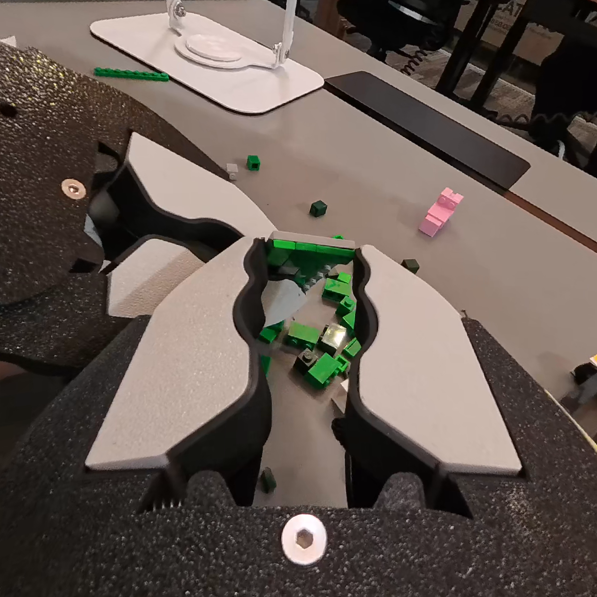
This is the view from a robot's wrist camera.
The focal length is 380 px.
What's the additional depth of the point at (167,237) compared with the point at (27,329), in mm? No need to be exact. Tell me briefly.
Answer:
32 mm.
Estimate how far from the lens the point at (437,138) is. In mm, please. No need to be exact. Tell me briefly.
Answer:
Roughly 422 mm.
How far from the point at (573,73) is the point at (40,263), in mm? No need to be exact. Tell me briefly.
Answer:
Best guess: 2012 mm.
Report the depth value at the point at (99,224). In mm, please. No need to be exact. Tell me briefly.
Answer:
Estimated at 135 mm.
Which has the larger depth value, the point at (408,430) or the point at (573,73)? Answer in a sentence.
Answer:
The point at (573,73) is further away.
how far away is the point at (40,263) from the camera in this shot
In mm, please. No need to be exact. Tell me briefly.
Answer:
Roughly 92 mm.
The point at (27,329) from the point at (408,430), distance, in mm? No need to be exact. Answer in a sentence.
Answer:
My estimate is 87 mm.
how far away is the point at (167,237) from the point at (437,138)
In mm, please. No need to be exact. Tell me briefly.
Answer:
Somewhere around 397 mm.
